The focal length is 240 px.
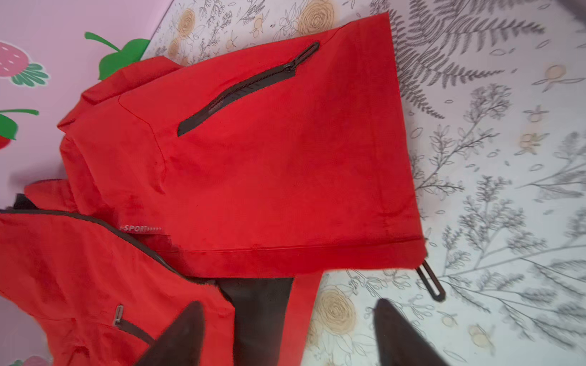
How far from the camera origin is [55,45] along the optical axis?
0.38m

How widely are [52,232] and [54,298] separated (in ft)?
0.38

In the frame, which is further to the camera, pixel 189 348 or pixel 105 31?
pixel 105 31

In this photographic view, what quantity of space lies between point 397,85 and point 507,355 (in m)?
0.19

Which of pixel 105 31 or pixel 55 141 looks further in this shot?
pixel 55 141

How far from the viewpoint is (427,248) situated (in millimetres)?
189

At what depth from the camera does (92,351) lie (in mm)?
417

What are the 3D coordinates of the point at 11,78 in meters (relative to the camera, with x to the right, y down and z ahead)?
(-0.472, -0.163, 0.389)

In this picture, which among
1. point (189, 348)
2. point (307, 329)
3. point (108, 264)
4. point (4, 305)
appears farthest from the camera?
point (4, 305)

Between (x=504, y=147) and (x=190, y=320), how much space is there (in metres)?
0.21

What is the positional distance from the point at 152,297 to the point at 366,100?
33.6cm

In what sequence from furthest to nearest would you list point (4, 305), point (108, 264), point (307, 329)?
point (4, 305)
point (108, 264)
point (307, 329)

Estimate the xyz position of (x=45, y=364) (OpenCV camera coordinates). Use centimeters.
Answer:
(-70.0, 47.8, 66.1)

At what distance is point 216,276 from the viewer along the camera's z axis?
0.864 feet

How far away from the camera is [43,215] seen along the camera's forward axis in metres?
0.40

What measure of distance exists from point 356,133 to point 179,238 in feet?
0.79

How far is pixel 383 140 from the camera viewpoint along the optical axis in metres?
0.20

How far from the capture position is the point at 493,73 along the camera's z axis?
171mm

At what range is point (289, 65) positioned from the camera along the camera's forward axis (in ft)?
0.73

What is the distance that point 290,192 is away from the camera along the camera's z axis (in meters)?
0.23

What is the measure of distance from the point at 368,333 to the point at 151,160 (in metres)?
0.30

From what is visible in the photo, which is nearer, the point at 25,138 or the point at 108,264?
the point at 108,264

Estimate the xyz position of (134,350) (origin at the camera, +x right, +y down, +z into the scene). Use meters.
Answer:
(-0.258, 0.254, 0.384)
